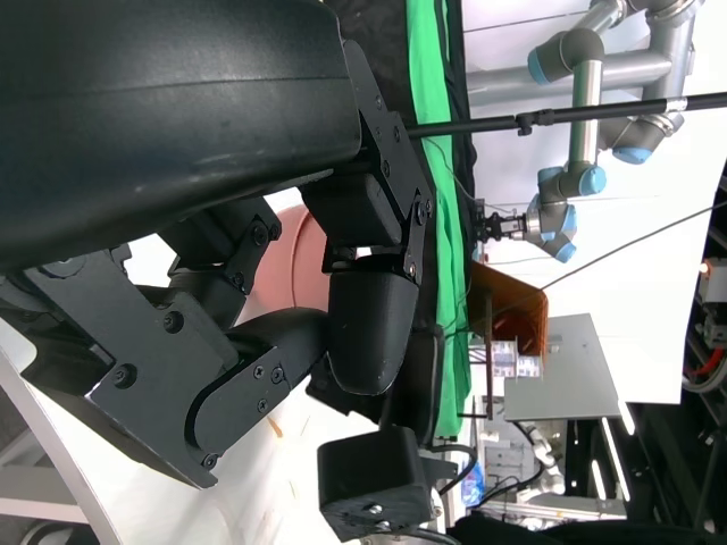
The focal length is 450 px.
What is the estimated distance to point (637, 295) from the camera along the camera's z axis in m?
2.252

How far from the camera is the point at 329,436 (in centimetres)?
53.3

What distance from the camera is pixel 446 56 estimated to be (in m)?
1.040

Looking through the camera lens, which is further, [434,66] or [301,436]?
[434,66]

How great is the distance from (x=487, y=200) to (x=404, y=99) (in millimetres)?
1378

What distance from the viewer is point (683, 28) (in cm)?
141.5

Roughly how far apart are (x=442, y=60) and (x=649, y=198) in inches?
58.11

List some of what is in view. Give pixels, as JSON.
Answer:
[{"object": "pink bowl", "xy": [301, 256]}]

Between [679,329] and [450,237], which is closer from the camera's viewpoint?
[450,237]

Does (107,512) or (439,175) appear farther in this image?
(439,175)

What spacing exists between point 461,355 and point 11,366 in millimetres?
1082

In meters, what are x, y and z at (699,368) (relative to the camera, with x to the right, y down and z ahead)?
(3.217, 0.936, 4.351)

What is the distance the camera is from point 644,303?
2.270 meters

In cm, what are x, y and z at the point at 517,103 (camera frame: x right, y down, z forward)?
(57.5, -65.8, 174.5)

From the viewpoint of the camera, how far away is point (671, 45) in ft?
4.723

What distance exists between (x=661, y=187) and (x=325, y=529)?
2025mm

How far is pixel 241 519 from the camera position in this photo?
0.344 meters

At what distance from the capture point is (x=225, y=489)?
0.326 metres
